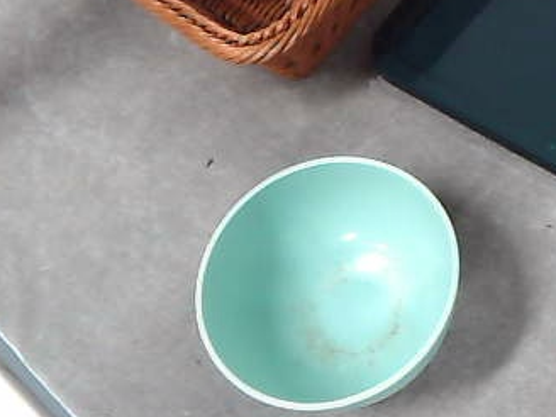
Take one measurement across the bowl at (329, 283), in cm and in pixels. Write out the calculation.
Physical size ≈ 11.5 cm
Opposite edges: (327, 158), (327, 409)
Size in pixels = 409 - 158 = 251 px
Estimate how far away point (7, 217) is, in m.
0.473
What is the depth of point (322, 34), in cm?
42.1
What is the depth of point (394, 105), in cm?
42.5
